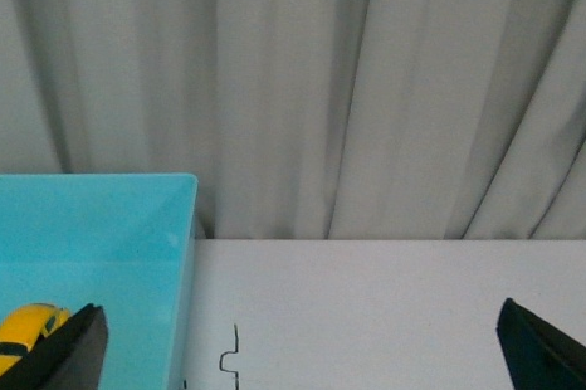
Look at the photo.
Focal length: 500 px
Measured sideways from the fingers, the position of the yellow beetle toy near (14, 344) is 7.2 inches left.
